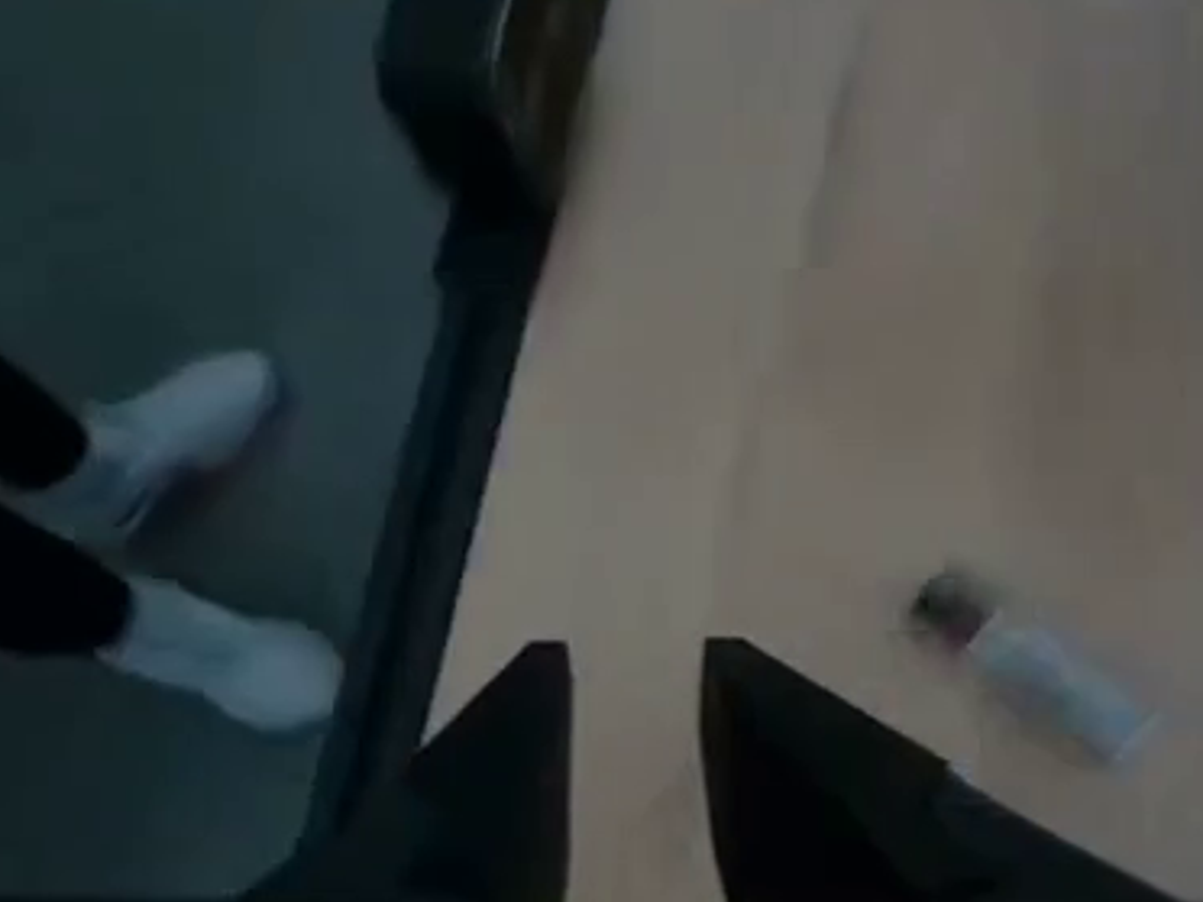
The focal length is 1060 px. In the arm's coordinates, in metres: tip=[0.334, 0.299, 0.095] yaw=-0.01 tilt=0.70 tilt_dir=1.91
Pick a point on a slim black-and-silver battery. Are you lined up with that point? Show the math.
Slim black-and-silver battery: pixel (1055, 687)
Going straight down, the gripper lands at: (721, 734)
Gap right in the image: about 0.060 m
Gap up in the image: about 0.008 m
Image right, in the arm's axes = (cos(yaw), sin(yaw)) = (cos(-0.01), sin(-0.01)) = (1.000, -0.010)
Image up, in the arm's axes = (-sin(yaw), cos(yaw)) = (0.010, 1.000)
Move = gap right * image right + gap up * image up = 0.060 * (1.000, -0.010) + 0.008 * (0.010, 1.000) = (0.060, 0.007) m
Target = tip + move = (0.334, 0.299) + (0.060, 0.007) = (0.394, 0.306) m
Length of the move = sqrt(0.060^2 + 0.007^2) = 0.060 m
Lined up (within 0.02 m)? 0.060 >= 0.02, so no
